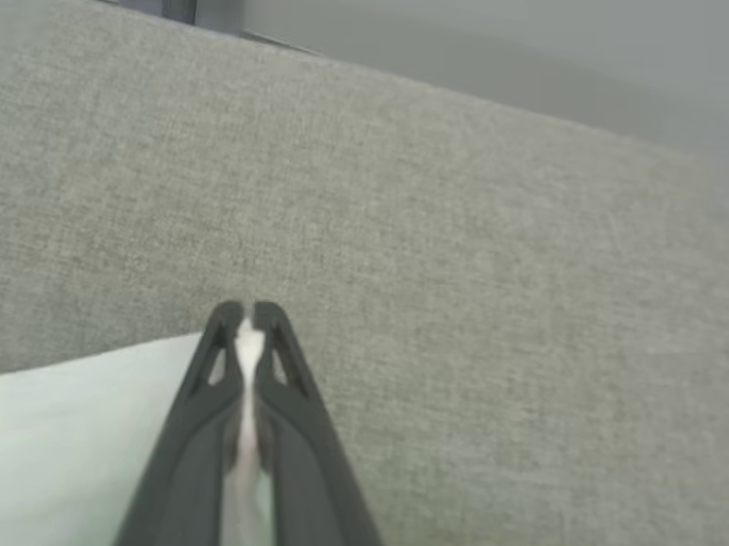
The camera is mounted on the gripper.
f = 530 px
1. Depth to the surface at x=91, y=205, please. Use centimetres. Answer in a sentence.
That's 11.6 cm.
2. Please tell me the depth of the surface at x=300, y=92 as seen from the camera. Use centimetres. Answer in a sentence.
The depth is 15.5 cm.
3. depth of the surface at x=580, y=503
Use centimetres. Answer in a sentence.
Its depth is about 12.9 cm.
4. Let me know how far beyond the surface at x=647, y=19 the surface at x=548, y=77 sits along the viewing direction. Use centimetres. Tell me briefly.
Around 6.5 cm deeper.
